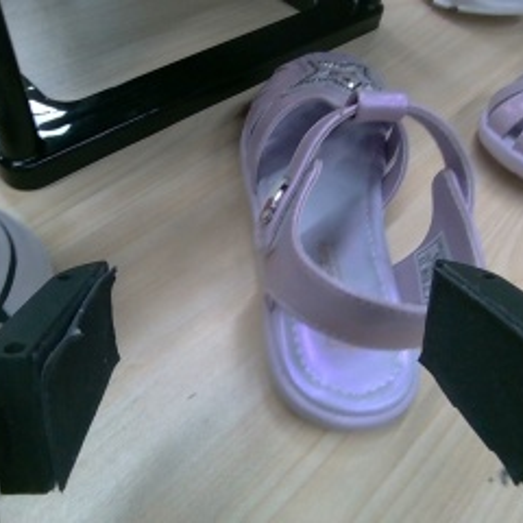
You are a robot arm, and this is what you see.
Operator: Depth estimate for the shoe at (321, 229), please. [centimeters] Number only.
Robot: 19.1
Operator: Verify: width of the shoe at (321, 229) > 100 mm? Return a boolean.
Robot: False
